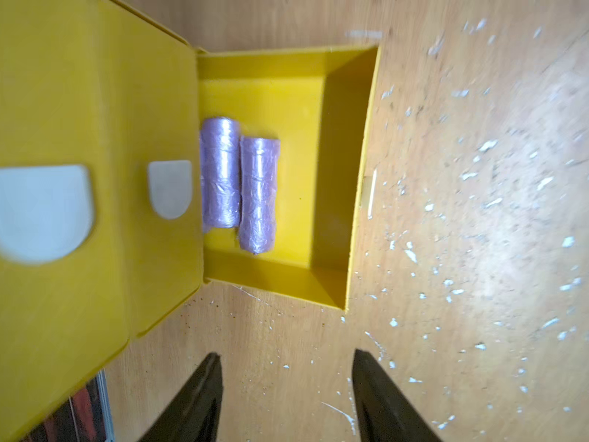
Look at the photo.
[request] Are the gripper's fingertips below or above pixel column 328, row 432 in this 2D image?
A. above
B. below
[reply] A
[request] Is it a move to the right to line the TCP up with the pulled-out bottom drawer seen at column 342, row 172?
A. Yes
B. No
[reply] A
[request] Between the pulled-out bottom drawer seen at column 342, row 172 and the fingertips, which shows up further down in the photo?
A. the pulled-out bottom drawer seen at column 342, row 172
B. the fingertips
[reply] B
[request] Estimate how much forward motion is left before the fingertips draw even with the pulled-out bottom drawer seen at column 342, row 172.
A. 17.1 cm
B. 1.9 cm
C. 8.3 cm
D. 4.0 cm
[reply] A
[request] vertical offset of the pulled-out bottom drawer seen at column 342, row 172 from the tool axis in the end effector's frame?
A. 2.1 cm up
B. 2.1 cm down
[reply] A
